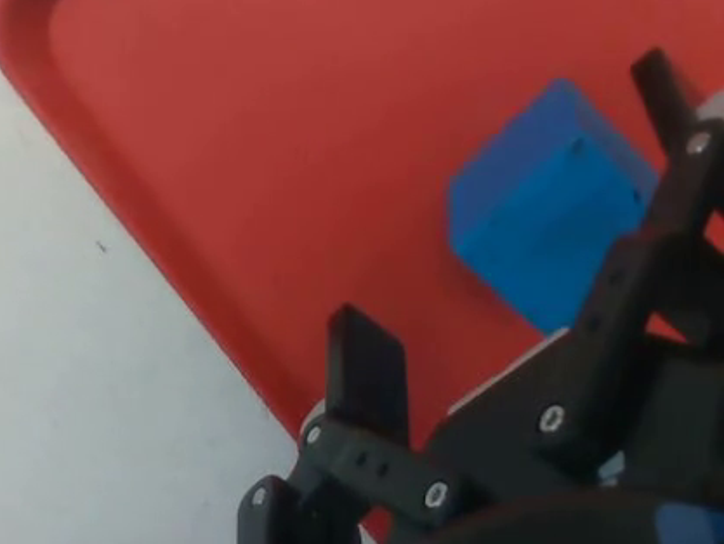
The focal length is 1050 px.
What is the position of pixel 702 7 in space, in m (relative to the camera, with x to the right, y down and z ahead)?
(0.100, -0.077, 0.320)

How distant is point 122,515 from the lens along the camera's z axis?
1.403ft

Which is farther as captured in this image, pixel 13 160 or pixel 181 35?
pixel 13 160

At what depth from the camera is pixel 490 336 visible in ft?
1.233

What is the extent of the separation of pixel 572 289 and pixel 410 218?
71 mm

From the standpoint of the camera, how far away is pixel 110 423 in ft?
1.332

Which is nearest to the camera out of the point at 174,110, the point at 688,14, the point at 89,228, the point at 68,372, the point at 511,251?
the point at 511,251

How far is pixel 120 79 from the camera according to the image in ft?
1.113

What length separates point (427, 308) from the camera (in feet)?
1.220

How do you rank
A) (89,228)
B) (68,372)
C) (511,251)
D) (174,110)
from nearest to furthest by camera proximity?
(511,251), (174,110), (89,228), (68,372)

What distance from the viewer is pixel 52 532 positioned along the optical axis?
1.425 ft

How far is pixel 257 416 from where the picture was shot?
40.0cm

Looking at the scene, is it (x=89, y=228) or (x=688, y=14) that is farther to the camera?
(x=89, y=228)

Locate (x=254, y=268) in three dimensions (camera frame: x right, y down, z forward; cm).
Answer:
(-3.8, -0.1, 36.8)

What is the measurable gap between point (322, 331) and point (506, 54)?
116 mm

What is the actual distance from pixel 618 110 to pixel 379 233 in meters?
0.086

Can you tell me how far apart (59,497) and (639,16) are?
11.18 inches

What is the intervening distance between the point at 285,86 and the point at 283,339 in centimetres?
9.4

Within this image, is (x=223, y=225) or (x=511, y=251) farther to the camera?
(x=223, y=225)

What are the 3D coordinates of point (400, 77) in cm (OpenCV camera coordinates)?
(1.2, -6.0, 33.4)

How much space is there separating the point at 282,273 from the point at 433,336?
59mm

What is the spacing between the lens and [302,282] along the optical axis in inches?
14.56

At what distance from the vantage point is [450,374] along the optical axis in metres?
0.384
